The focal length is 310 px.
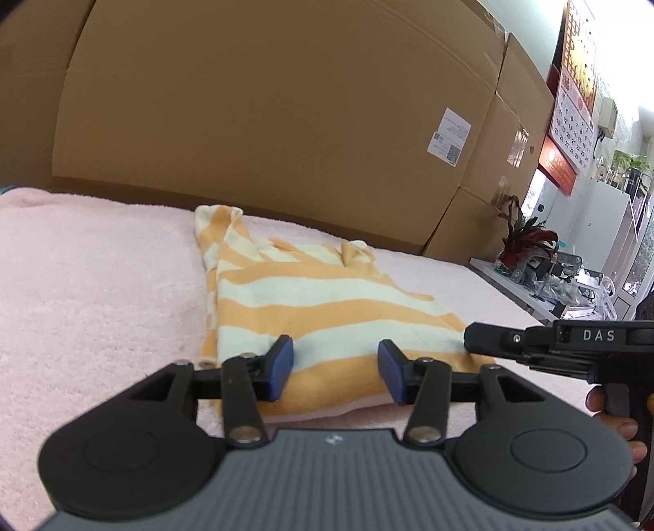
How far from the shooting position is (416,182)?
0.493 metres

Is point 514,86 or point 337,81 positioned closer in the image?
point 337,81

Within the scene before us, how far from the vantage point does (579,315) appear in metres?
0.576

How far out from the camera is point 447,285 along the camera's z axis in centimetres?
44.3

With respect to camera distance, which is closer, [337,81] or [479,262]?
[337,81]

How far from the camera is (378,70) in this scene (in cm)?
36.5

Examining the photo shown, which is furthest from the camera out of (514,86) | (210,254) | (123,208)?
(514,86)

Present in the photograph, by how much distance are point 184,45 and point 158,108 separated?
0.276 feet

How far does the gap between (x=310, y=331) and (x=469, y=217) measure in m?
0.551

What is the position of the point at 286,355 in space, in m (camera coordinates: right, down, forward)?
(-0.020, 0.035, 0.123)

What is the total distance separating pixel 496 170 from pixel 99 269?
692 millimetres

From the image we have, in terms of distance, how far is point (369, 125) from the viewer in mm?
407

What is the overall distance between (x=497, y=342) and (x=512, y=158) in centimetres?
59.6

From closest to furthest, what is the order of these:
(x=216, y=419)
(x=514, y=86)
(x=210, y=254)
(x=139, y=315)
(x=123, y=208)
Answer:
1. (x=216, y=419)
2. (x=139, y=315)
3. (x=210, y=254)
4. (x=123, y=208)
5. (x=514, y=86)

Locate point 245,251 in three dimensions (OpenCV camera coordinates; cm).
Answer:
(-8.0, -1.8, 26.1)

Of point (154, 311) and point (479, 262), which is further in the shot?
point (479, 262)

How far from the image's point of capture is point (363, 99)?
38.2 centimetres

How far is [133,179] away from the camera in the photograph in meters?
0.319

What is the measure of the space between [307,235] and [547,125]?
2.390 feet

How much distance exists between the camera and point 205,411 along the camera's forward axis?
0.125m

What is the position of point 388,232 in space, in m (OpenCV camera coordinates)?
(0.092, -0.069, 0.531)

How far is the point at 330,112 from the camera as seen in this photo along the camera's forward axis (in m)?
0.377

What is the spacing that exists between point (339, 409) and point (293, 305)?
0.216 feet
